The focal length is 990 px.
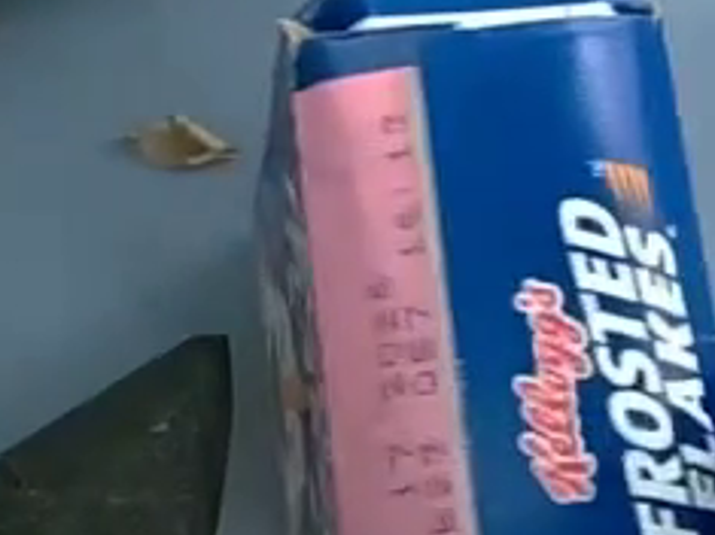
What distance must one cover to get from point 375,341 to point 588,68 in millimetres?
33

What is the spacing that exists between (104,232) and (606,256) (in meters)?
0.136

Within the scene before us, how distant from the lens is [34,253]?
204 mm

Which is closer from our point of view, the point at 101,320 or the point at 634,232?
the point at 634,232

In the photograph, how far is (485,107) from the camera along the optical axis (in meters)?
0.092

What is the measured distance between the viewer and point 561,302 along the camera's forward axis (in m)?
0.091

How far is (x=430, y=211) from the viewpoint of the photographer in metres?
0.090

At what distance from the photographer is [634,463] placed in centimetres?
9.0

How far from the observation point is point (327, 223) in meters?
0.092

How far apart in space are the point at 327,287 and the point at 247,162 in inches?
4.88

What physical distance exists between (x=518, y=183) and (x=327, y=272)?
1.9 cm

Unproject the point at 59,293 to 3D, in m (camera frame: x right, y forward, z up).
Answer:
(-0.060, 0.203, -0.005)

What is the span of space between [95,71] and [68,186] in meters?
0.025

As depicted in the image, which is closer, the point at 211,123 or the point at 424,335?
the point at 424,335

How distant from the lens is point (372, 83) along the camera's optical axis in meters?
0.091

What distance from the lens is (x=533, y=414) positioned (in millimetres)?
89

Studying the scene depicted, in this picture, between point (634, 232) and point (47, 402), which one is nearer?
point (634, 232)

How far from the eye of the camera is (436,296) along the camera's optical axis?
0.089 metres

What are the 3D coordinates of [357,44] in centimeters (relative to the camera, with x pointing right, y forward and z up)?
(0.0, 9.2, 2.1)

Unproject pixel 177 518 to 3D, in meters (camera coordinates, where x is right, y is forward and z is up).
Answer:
(-0.016, 0.090, -0.022)

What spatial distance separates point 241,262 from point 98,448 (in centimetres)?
13.0
